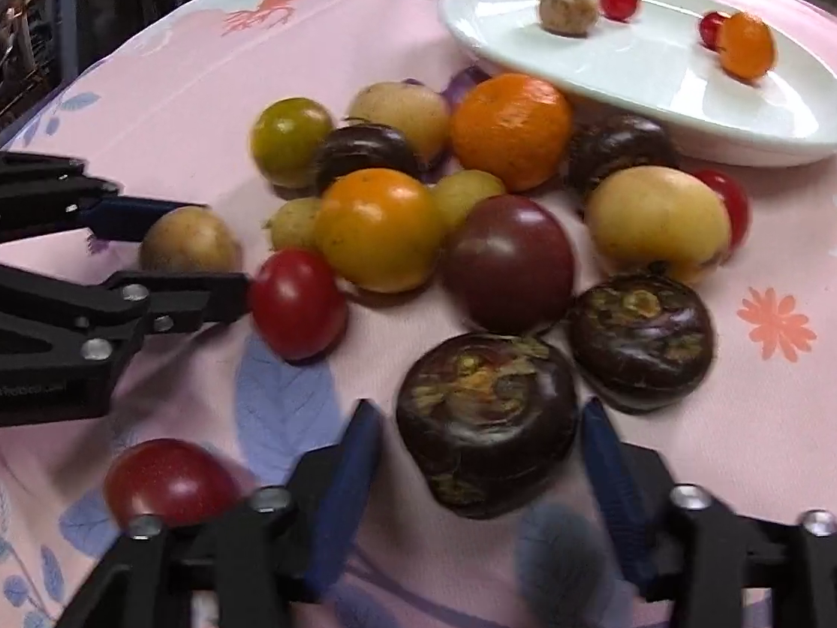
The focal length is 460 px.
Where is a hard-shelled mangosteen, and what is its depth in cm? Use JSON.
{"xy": [487, 423], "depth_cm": 10.0}
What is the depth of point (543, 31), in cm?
26.5
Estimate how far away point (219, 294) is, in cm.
13.2
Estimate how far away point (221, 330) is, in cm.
14.2
